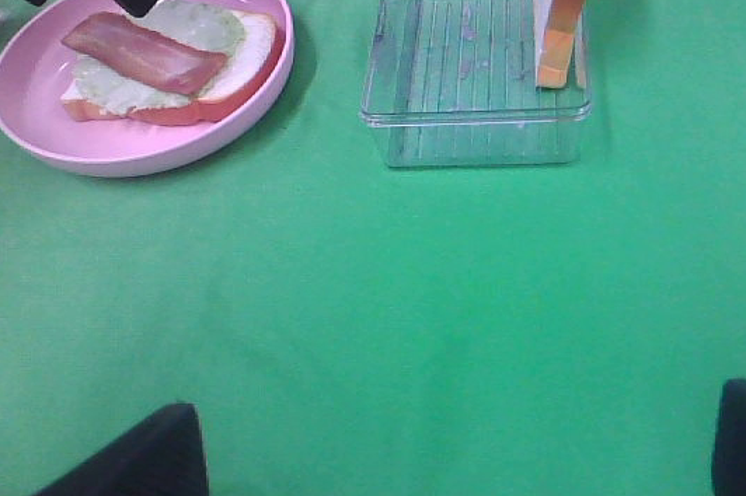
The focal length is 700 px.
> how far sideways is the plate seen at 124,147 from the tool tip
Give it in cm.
20.1 cm left
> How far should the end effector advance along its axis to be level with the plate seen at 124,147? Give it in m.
Approx. 0.357 m
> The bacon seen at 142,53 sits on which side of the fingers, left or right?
Left
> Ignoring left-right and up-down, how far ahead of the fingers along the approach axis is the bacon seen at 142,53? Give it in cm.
Approx. 38.2 cm
